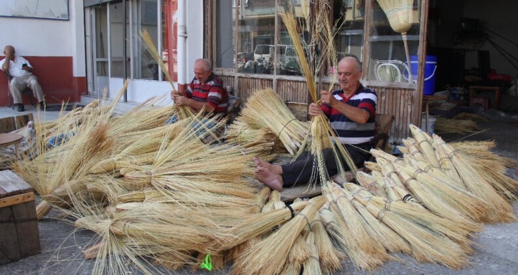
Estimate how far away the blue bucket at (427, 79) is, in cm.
412.1
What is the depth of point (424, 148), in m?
3.10
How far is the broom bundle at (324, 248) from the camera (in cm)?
230.1
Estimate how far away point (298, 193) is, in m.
3.26
